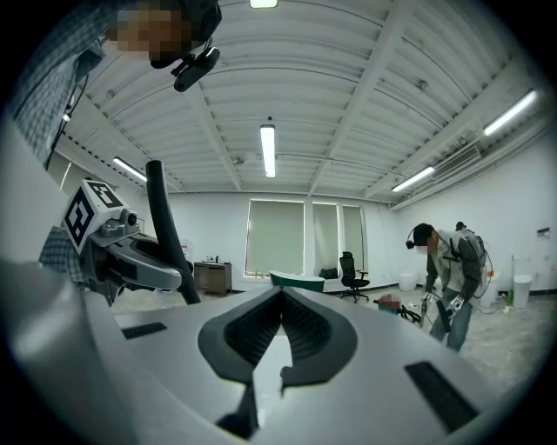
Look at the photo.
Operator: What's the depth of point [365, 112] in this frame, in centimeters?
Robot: ~128 cm
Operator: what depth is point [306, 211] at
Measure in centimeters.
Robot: ~368 cm
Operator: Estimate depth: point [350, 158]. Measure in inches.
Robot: ~90 in
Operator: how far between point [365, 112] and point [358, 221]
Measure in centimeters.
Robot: ~310 cm
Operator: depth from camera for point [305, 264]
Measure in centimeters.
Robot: ~337 cm
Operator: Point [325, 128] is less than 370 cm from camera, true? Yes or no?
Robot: yes
